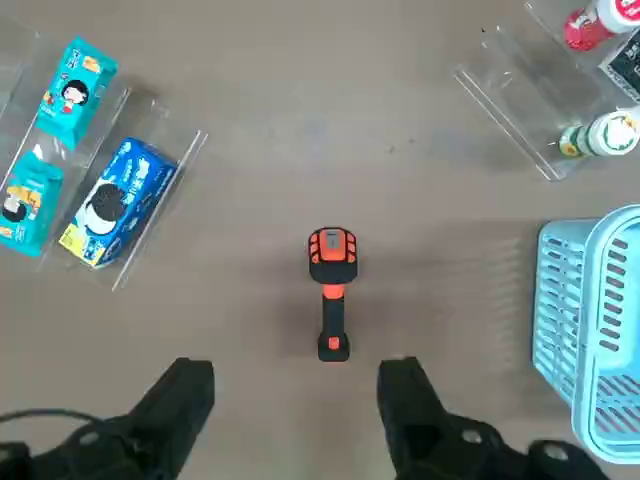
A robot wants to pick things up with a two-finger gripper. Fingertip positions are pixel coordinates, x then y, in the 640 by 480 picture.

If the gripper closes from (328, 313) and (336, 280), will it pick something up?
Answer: No

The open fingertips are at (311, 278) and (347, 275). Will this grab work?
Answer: No

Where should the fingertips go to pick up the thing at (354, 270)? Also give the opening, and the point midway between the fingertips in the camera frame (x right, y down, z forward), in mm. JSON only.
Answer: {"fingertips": [[315, 298], [349, 295]], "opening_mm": 51, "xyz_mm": [14, 78, 575]}

